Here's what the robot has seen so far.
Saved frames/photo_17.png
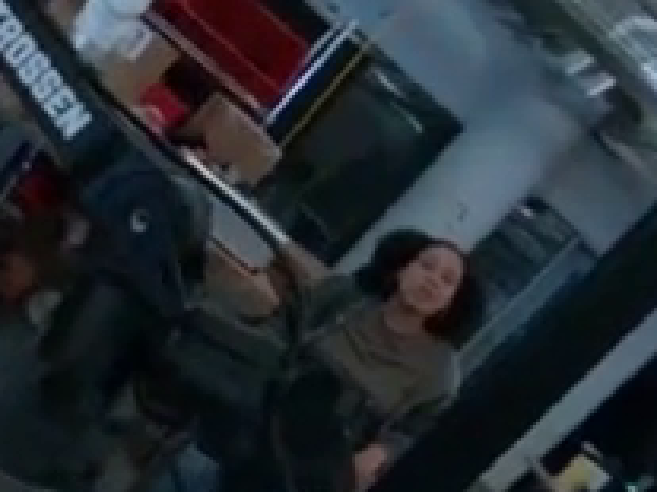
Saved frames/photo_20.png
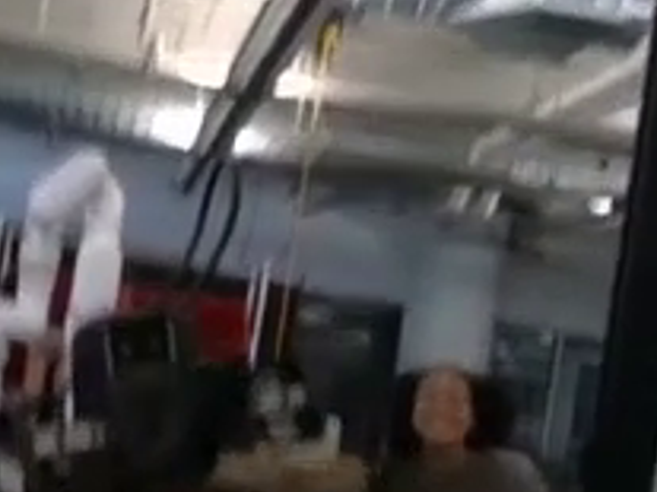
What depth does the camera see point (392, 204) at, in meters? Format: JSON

{"result_m": 5.23}

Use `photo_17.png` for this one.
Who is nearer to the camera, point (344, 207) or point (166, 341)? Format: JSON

{"result": "point (166, 341)"}

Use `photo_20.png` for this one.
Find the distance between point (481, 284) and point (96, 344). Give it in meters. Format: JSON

{"result_m": 4.76}

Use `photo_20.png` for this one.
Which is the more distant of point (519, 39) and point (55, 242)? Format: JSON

{"result": "point (519, 39)"}

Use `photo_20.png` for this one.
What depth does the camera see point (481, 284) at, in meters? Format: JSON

{"result_m": 5.29}

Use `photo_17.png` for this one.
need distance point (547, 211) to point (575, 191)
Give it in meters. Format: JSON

{"result_m": 0.15}

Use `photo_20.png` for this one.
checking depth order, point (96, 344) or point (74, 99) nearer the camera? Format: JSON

{"result": "point (96, 344)"}

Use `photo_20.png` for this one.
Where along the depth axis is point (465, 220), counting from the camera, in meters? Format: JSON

{"result_m": 5.32}

